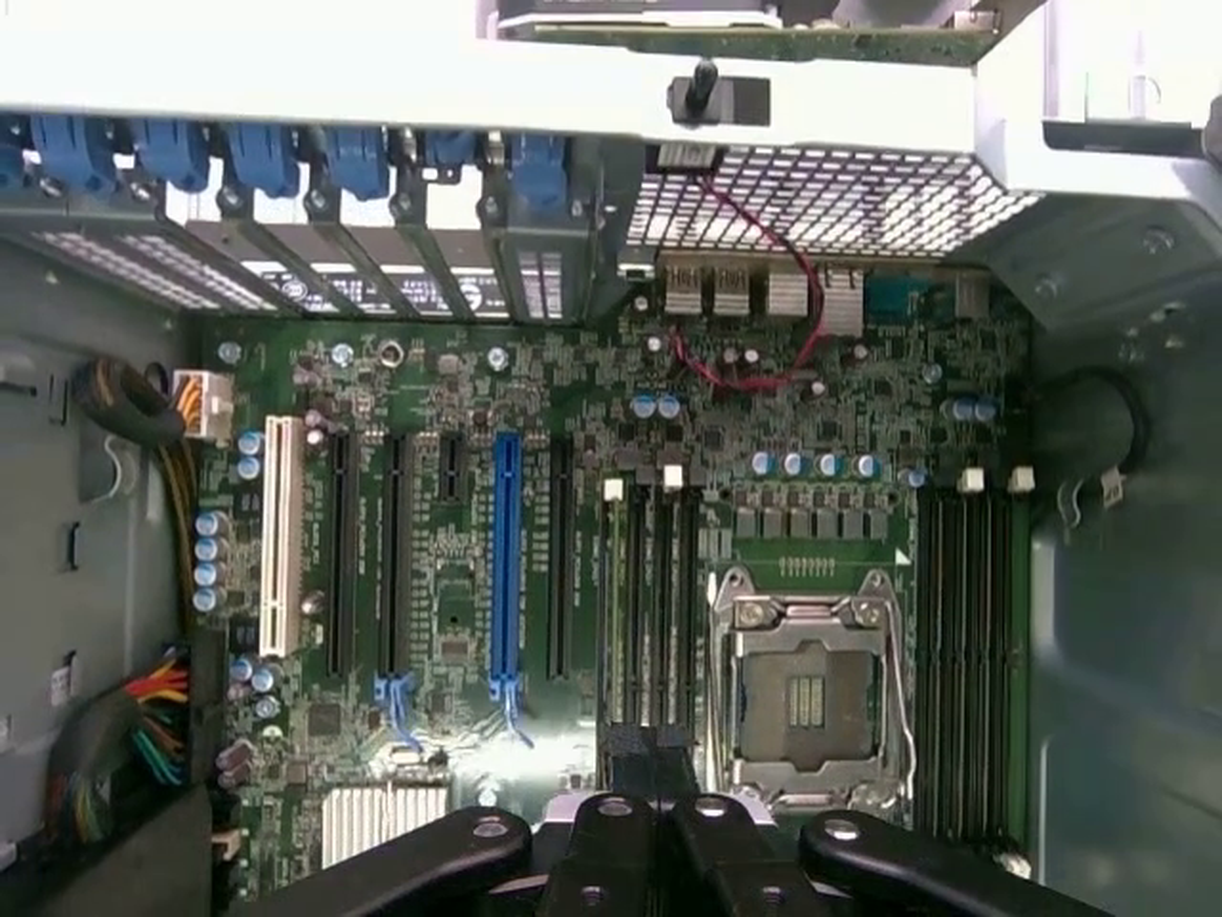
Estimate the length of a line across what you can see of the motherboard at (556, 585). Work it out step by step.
Real size ~ 27.5 cm
Endpoints: (197, 611), (917, 560)
Apparent size = sqrt((917 - 197)**2 + (611 - 560)**2) = 722 px
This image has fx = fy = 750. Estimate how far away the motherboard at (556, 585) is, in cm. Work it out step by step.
Depth = focal length * real size / apparent size = 750 * 27.5 / 722 = 28.6 cm
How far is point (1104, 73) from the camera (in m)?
0.165
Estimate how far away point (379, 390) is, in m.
0.288
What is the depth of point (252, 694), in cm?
28.1
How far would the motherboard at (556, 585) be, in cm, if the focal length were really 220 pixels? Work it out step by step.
Depth = focal length * real size / apparent size = 220 * 27.5 / 722 = 8.4 cm
